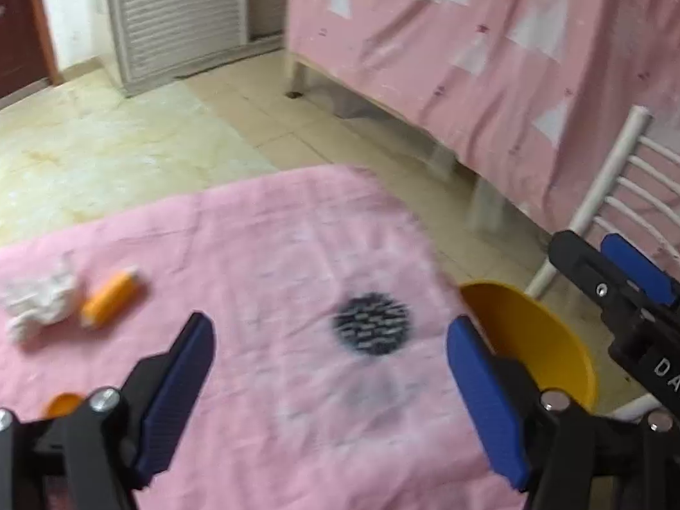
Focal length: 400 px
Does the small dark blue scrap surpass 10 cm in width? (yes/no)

no

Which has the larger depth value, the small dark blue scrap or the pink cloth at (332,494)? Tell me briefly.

It would be the small dark blue scrap.

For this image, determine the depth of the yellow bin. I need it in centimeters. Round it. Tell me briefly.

About 45 cm.

